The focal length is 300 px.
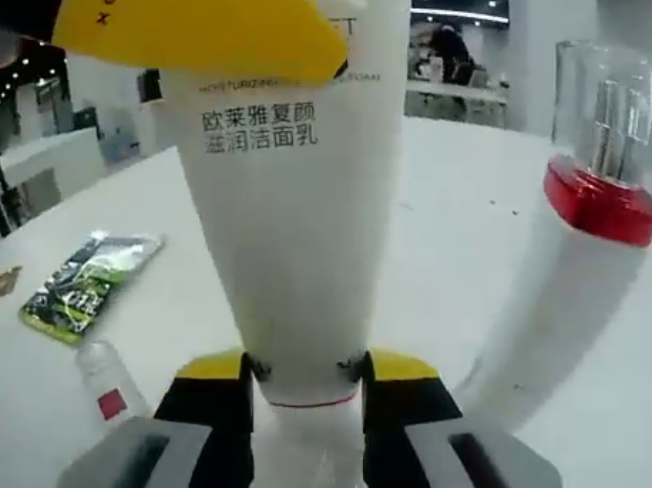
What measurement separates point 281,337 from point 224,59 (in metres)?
0.075

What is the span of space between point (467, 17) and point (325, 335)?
5.612 meters

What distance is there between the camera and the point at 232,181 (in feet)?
0.195

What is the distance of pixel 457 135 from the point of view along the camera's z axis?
2.044 ft

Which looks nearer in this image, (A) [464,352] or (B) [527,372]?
(B) [527,372]

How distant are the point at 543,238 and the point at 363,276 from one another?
0.056 meters

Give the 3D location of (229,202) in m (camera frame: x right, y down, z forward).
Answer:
(-0.021, -0.009, 0.063)

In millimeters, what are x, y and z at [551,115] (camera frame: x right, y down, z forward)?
(1889, -996, 1794)

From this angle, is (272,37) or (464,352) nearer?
(272,37)

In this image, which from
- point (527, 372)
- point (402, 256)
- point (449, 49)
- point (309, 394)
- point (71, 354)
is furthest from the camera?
point (449, 49)

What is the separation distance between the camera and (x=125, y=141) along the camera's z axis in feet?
11.170

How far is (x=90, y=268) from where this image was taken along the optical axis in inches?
9.38

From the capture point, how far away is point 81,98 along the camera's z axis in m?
2.872

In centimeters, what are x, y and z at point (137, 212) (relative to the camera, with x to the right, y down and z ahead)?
(-25.5, -3.9, 34.9)

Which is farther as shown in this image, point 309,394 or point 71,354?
point 71,354

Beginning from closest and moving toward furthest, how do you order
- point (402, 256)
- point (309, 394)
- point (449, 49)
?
point (309, 394)
point (402, 256)
point (449, 49)

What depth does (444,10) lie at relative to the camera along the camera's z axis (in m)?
3.580

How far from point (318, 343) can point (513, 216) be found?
1.033 ft

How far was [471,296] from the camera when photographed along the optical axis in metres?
0.208

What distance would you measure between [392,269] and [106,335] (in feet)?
0.766

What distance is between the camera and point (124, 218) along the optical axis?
33.6 centimetres

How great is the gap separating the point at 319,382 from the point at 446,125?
0.778 meters

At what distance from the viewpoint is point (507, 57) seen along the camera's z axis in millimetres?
3671
